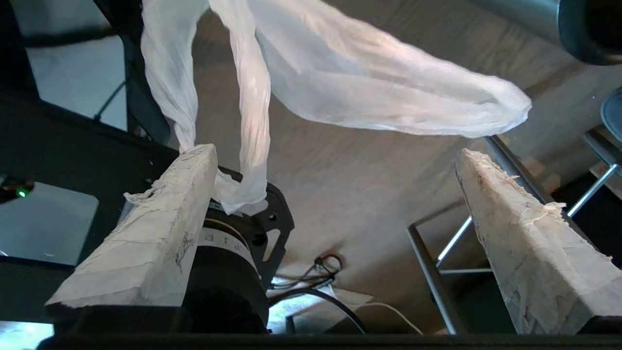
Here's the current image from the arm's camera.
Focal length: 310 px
Question: Compare the depth of the spot at (607,32) and the spot at (60,132). Which is farther? Answer in a sentence.
Answer: Out of the spot at (607,32) and the spot at (60,132), the one further from the camera is the spot at (607,32).

Question: Relative to the camera, is the spot at (75,137) nearer than the spot at (228,75)? Write 1 for yes and 0 for no.
Answer: 1

Question: What distance separates the spot at (142,159) from the camera? No need to be exact. Answer in a sentence.
Answer: The picture puts the spot at (142,159) at a depth of 0.22 m.

Question: Tell me the distance from the viewpoint to the spot at (157,167). No need to be exact. Answer in a sentence.
Answer: The depth of the spot at (157,167) is 0.23 m.

